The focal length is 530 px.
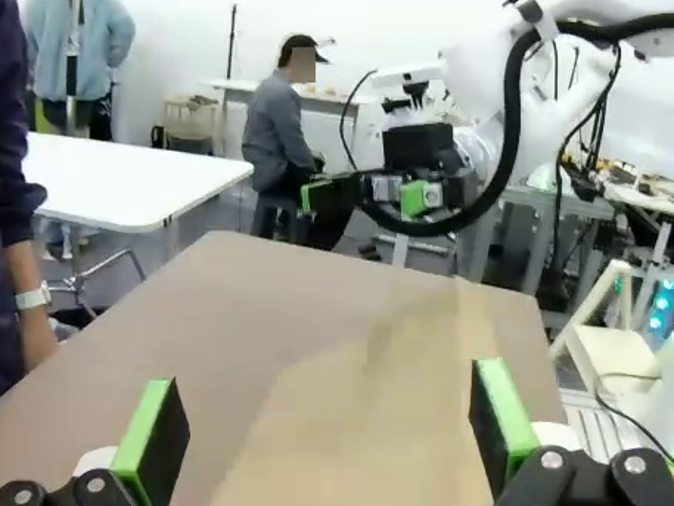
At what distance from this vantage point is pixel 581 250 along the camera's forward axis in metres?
2.394

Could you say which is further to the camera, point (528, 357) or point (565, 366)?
point (565, 366)

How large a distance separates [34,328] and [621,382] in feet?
3.189

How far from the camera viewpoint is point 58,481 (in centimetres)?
39.7

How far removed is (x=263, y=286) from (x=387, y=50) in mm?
3347

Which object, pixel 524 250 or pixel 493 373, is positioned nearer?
pixel 493 373

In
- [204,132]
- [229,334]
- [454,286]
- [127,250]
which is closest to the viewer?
[229,334]

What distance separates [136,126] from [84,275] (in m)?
2.553

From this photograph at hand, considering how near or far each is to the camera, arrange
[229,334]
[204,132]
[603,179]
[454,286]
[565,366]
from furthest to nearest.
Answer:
[204,132]
[603,179]
[565,366]
[454,286]
[229,334]

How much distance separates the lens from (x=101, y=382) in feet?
1.748

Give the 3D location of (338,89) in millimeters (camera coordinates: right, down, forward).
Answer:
(14, -1174, 3717)

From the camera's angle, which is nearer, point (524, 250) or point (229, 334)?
point (229, 334)

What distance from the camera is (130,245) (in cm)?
266.7

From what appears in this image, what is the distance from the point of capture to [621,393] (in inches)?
33.21

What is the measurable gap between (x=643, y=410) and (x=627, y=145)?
1.971 metres

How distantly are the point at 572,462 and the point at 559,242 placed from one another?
8.141ft

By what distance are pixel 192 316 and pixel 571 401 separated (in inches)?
24.70

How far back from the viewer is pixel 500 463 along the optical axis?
12.1 centimetres

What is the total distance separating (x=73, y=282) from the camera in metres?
2.154

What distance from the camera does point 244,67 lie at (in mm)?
3955

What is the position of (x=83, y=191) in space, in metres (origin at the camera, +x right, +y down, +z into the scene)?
(-0.584, -0.139, 1.131)

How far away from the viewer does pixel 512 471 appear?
11.3 cm

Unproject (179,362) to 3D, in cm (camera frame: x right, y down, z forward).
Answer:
(-18.3, 12.8, 59.5)
